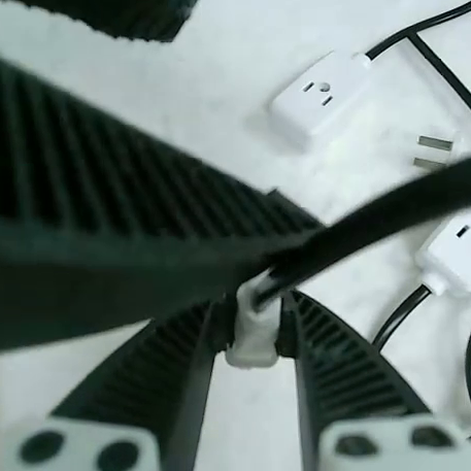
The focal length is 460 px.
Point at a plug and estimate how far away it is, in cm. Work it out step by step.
Location: (320, 102)
Edge pixels: (284, 134), (369, 61)
Apparent span = sqrt((369 - 284)^2 + (134 - 61)^2) = 112 px
Actual span: about 5.7 cm
Depth = focal length * actual span / apparent span = 460 * 5.7 / 112 = 23.4 cm
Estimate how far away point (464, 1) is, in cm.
25.4
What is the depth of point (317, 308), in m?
0.118
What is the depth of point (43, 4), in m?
0.069
